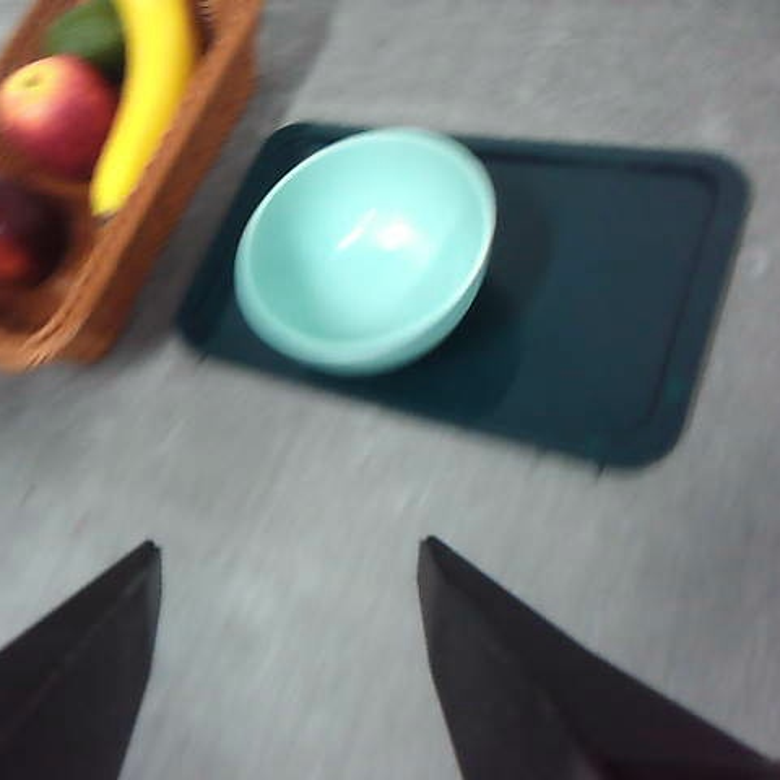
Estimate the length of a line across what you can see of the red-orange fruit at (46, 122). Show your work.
Real size ~ 6.9 cm
Edges: (30, 159), (77, 57)
Apparent size = sqrt((77 - 30)**2 + (159 - 57)**2) = 112 px
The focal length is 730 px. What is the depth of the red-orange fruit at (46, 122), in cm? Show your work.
Depth = focal length * real size / apparent size = 730 * 6.9 / 112 = 45.0 cm
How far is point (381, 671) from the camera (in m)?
0.312
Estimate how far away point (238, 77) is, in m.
0.461
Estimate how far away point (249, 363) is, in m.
0.401
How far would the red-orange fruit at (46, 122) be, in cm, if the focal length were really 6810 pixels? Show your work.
Depth = focal length * real size / apparent size = 6810 * 6.9 / 112 = 419.5 cm
